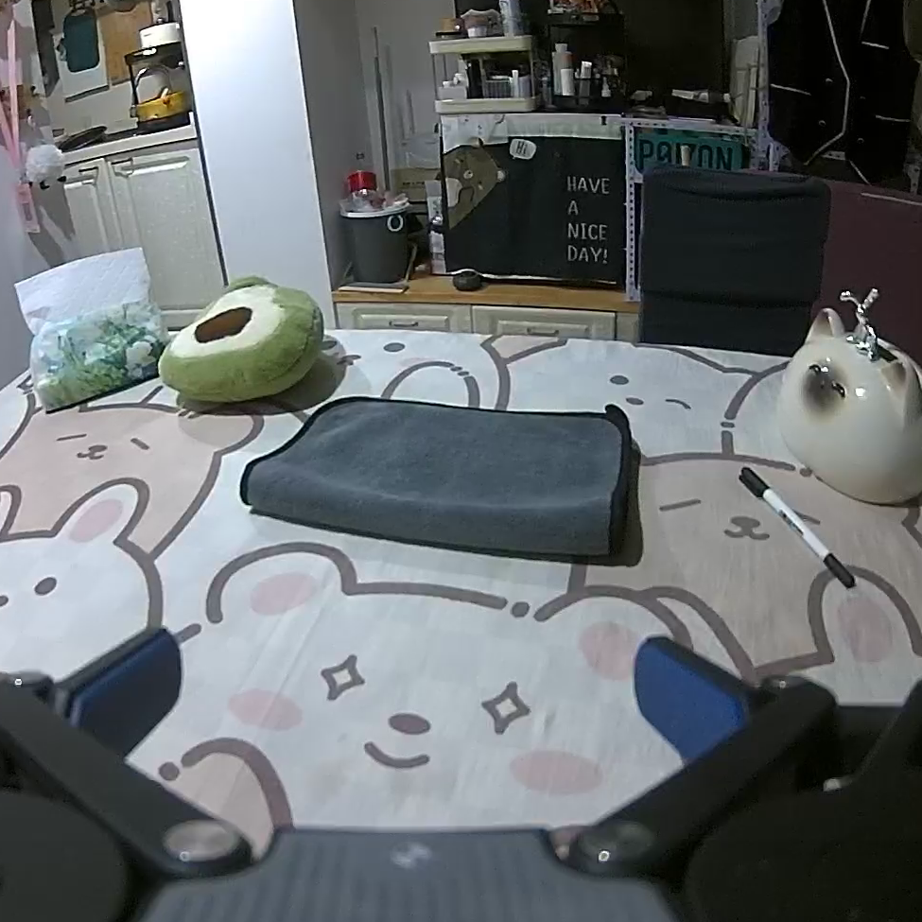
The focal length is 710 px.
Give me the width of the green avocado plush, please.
Roughly 16.1 cm.
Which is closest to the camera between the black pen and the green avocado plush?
The nearer one is the black pen.
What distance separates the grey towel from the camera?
56.4 cm, roughly.
